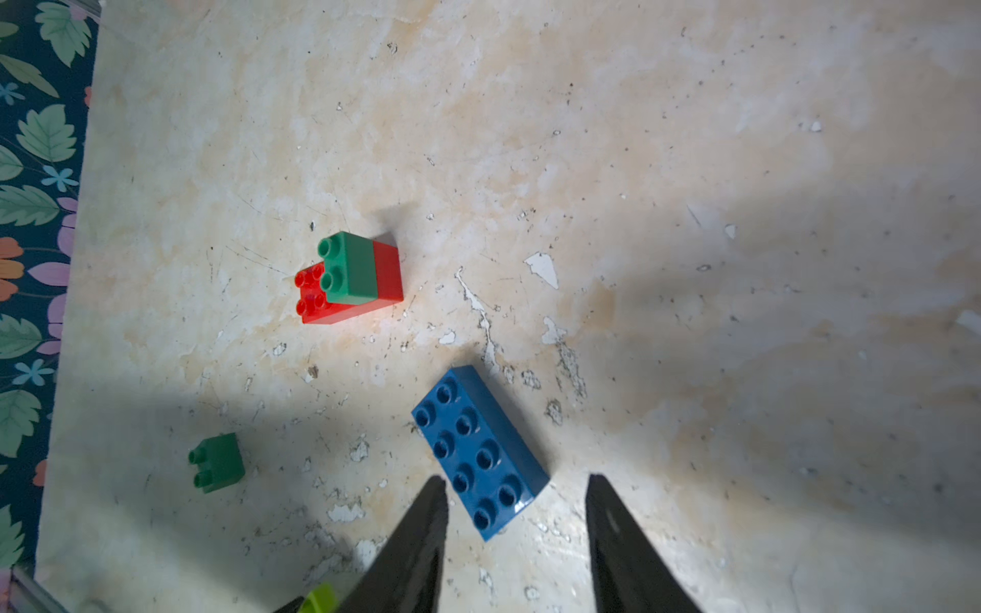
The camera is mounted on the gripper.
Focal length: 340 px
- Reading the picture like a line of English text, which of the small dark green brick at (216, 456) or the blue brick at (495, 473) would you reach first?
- The small dark green brick.
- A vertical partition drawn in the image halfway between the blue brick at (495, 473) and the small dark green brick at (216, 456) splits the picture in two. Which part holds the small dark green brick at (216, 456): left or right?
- Left.
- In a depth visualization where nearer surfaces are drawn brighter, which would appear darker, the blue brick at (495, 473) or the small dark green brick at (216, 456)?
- The small dark green brick.
